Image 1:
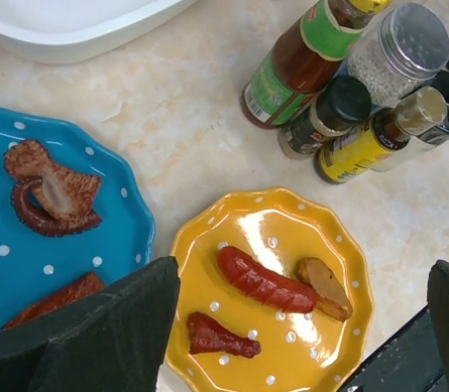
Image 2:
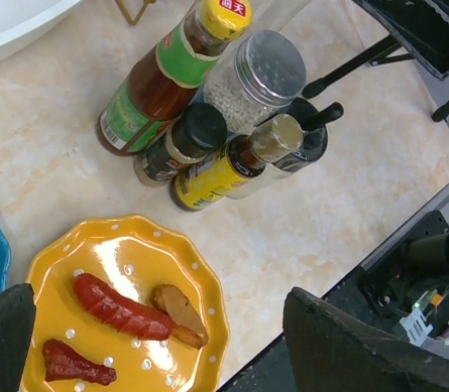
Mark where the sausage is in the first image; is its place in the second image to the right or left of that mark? left
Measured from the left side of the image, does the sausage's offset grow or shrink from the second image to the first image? grow
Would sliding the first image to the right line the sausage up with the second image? no
